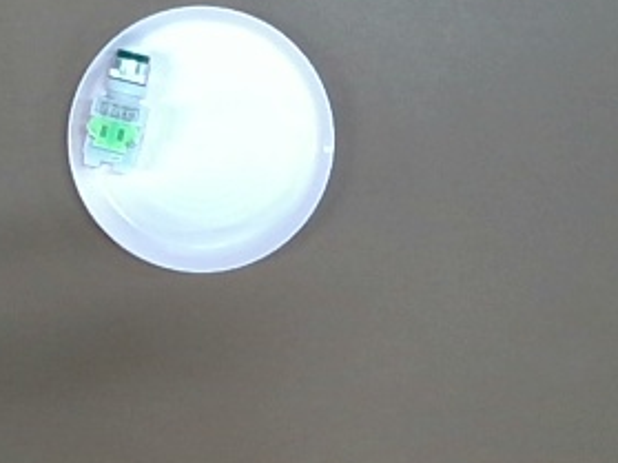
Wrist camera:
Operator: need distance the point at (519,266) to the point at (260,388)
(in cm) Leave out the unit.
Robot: 20.6
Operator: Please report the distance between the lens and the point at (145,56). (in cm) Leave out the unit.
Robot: 56.1
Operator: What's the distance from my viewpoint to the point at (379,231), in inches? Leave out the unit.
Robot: 24.5
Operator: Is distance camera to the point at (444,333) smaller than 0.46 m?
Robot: no
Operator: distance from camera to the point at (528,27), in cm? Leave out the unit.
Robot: 60.8
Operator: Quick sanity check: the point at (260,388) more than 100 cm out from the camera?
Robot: no
